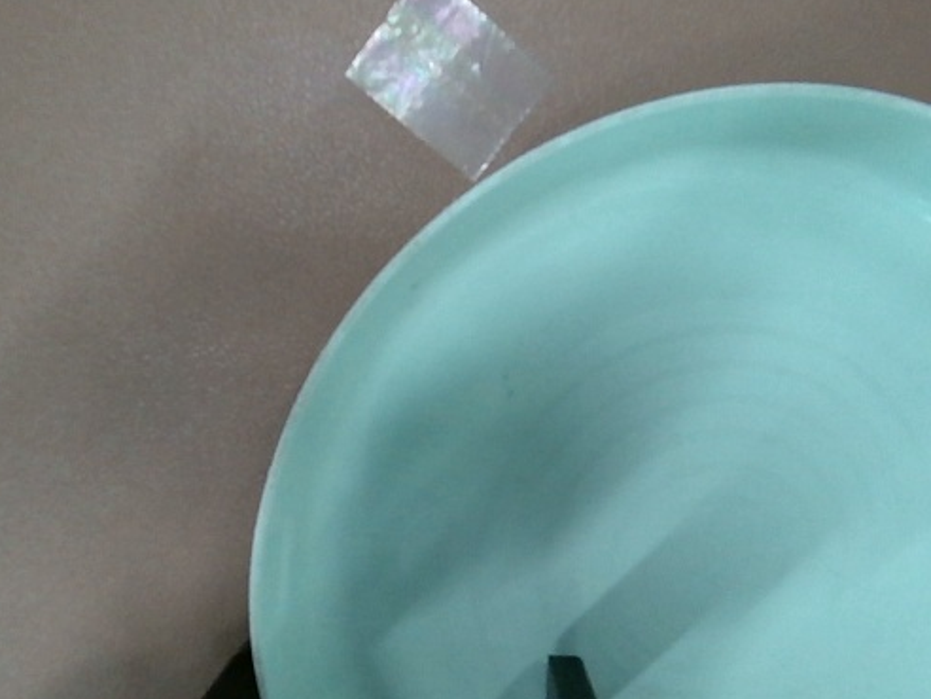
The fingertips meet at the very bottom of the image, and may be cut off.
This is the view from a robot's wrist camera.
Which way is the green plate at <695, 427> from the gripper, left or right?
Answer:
Right.
